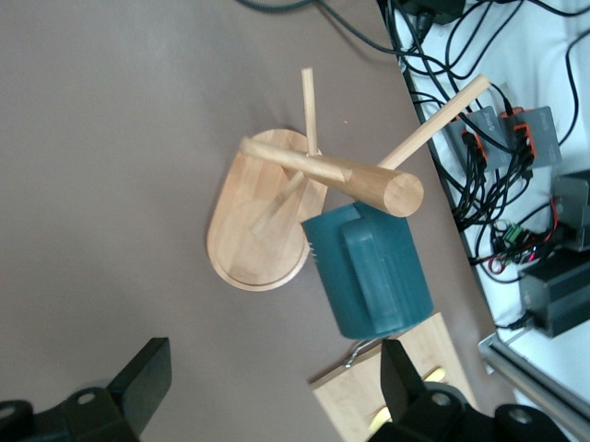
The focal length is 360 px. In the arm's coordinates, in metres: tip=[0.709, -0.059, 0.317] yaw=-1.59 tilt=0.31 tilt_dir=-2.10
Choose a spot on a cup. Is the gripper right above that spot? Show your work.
Cup: pixel (374, 268)
Where the gripper would land: (223, 220)
Offset right in the picture ≈ 0.080 m
Offset up in the picture ≈ 0.015 m (measured in the arm's xy plane; from this camera angle, the point appears below the landing spot)
Picture right, in the arm's axes = (cos(yaw), sin(yaw)) = (cos(-1.59), sin(-1.59)) = (-0.019, -1.000)
Picture up, in the arm's axes = (-sin(yaw), cos(yaw)) = (1.000, -0.019)
Move = offset right × picture right + offset up × picture up = 0.080 × (-0.019, -1.000) + 0.015 × (1.000, -0.019) = (0.013, -0.080) m
New position = tip + move = (0.709, -0.059) + (0.013, -0.080) = (0.722, -0.139) m
Length of the move = √(0.013² + (-0.080)²) = 0.081 m
Lined up (within 0.02 m)? 0.081 ≥ 0.02, so no
